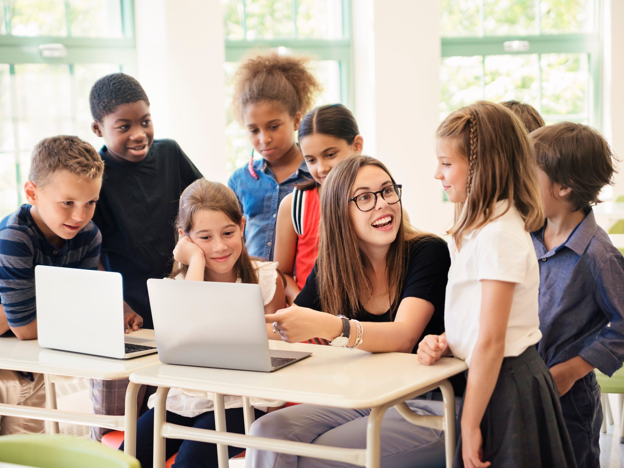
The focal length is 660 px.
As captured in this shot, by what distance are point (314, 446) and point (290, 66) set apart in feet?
5.71

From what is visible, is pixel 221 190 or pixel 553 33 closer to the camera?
pixel 221 190

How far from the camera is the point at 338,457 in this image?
138 cm

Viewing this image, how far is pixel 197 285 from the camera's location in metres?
1.47

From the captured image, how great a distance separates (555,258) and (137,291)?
4.49 ft

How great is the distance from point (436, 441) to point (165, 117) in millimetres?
3321

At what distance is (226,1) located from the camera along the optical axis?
4964mm

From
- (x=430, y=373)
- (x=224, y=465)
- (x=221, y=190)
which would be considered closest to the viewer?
(x=430, y=373)

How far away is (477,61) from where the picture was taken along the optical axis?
5641 mm

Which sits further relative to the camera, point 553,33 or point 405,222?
point 553,33

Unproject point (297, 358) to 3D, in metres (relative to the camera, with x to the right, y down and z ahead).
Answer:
(-0.04, 0.30, 1.60)

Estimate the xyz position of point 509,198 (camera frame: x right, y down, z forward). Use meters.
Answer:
(0.44, -0.08, 1.47)

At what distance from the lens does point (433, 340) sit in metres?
1.49

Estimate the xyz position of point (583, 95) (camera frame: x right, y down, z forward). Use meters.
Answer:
(2.40, -1.22, 5.83)

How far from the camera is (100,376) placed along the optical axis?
1572 millimetres

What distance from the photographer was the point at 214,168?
14.8ft

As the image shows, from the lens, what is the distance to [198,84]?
14.5 ft

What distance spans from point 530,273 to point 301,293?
0.70 m

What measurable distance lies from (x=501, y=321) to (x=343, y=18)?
4471 millimetres

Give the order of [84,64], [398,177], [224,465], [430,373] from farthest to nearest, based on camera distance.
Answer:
[398,177]
[84,64]
[224,465]
[430,373]

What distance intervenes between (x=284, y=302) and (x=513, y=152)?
94 cm

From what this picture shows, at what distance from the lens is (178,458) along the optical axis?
73.1 inches
